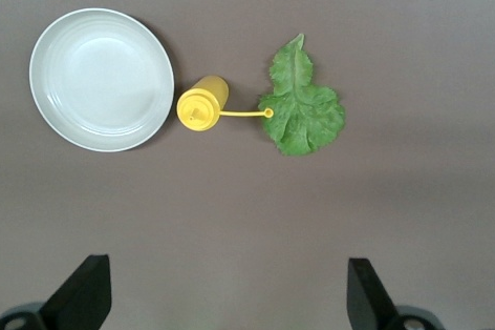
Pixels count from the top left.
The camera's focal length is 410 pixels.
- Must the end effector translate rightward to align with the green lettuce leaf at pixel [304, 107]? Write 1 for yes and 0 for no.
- 1
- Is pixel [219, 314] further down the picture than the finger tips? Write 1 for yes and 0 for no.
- 1.
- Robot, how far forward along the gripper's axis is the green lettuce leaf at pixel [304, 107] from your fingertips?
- 0.416 metres or so.
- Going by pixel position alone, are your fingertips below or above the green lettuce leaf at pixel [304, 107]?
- In the picture, the fingertips are below the green lettuce leaf at pixel [304, 107].
